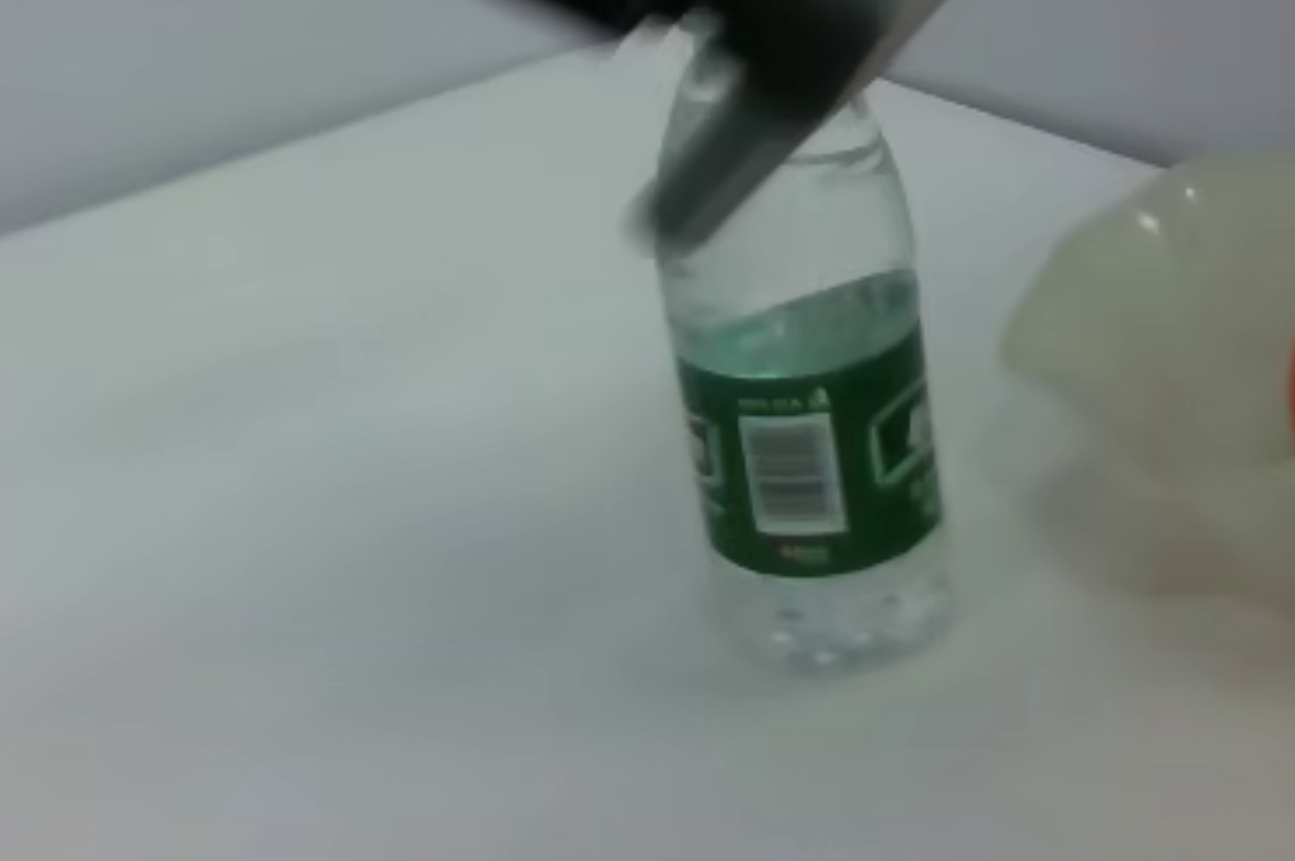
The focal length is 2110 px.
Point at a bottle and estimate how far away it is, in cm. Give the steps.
Pixel: (796, 323)
Edge pixels: (686, 413), (924, 374)
Apparent span = sqrt((924 - 686)**2 + (413 - 374)**2) = 241 px
Physical span ~ 5.6 cm
Depth = focal length * physical span / apparent span = 2110 * 5.6 / 241 = 49.0 cm
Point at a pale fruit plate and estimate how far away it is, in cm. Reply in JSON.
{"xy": [1160, 323], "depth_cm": 58.3}
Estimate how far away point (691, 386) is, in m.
0.498
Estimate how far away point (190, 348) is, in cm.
77.4
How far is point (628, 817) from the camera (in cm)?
47.7
